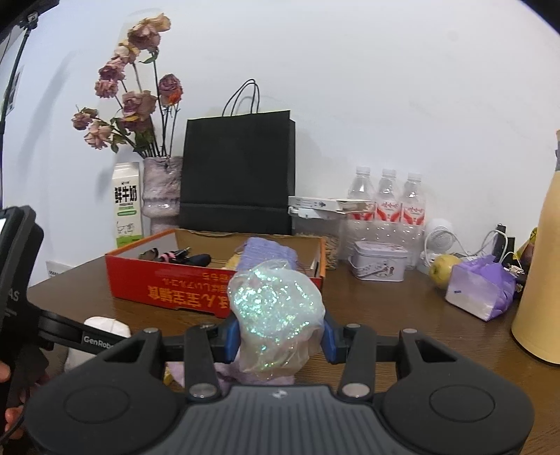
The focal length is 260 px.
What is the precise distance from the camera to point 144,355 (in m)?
0.069

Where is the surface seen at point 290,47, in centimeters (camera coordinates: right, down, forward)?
(2.6, -53.0, 51.7)

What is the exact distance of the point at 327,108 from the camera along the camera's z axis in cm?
54.8

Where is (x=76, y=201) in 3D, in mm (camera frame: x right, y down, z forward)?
(-809, -205, 778)

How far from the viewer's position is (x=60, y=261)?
2.907 feet

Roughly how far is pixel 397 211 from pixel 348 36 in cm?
47.6

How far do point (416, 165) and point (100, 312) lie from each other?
69.7 cm

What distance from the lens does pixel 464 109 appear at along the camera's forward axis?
463mm

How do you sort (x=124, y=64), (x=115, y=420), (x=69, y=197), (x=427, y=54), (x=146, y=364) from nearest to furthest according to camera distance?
(x=115, y=420) < (x=146, y=364) < (x=124, y=64) < (x=427, y=54) < (x=69, y=197)

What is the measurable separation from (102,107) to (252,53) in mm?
580

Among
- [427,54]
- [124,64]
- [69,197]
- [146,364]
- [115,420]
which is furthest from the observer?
[69,197]

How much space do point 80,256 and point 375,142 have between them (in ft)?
3.669

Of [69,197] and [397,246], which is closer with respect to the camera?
[397,246]

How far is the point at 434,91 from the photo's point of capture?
472 mm

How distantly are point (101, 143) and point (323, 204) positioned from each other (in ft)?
1.738

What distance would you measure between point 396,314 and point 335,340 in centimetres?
30.0

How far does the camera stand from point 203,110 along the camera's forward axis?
605 mm

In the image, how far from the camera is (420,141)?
518mm

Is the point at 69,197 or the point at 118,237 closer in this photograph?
the point at 118,237

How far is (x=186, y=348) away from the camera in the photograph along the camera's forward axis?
7.7 cm

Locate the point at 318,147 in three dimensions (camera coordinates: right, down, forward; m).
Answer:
(0.089, -0.250, 0.578)

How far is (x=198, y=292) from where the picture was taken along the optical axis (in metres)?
0.321

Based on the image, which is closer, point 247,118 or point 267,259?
point 267,259
